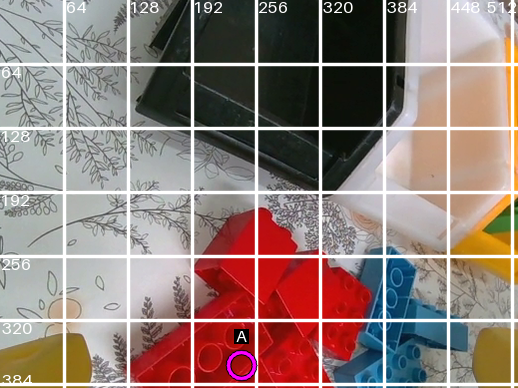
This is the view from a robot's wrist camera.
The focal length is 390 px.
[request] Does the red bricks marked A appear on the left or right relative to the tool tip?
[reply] left
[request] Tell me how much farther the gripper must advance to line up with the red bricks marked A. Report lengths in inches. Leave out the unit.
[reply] 2.6
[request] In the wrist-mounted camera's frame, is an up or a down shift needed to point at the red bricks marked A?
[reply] down
